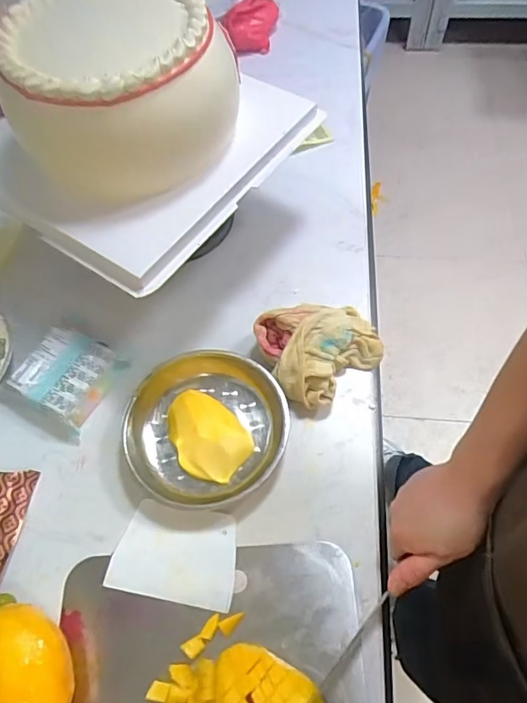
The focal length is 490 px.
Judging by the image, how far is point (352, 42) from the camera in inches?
36.33

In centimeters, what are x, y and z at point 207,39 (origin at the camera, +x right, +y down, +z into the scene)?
(-5.6, -31.6, 50.0)

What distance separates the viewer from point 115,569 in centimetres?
52.2

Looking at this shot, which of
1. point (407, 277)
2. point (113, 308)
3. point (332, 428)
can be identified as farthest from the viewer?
point (407, 277)

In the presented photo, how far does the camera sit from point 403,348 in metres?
1.558

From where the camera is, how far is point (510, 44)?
203.5 cm

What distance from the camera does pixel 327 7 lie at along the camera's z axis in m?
0.952

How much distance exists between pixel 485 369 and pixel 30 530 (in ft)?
4.589

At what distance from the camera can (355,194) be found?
0.755m

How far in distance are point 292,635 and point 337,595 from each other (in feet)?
0.191

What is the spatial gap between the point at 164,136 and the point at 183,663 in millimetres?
515

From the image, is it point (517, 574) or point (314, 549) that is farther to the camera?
point (314, 549)

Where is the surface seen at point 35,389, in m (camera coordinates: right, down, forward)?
(-0.272, 0.045, 0.596)

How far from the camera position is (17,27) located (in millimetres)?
534

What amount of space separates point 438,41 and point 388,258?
1042 mm

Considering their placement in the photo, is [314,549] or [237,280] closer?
[314,549]

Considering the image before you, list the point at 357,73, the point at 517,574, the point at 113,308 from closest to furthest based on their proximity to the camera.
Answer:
1. the point at 517,574
2. the point at 113,308
3. the point at 357,73

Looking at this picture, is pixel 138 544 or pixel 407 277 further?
pixel 407 277

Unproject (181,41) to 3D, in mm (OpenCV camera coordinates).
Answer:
(-80, -304, 485)

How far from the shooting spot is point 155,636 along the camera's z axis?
493 millimetres

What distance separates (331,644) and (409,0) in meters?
2.201

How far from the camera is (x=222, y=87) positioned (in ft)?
1.727

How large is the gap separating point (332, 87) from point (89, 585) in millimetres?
876
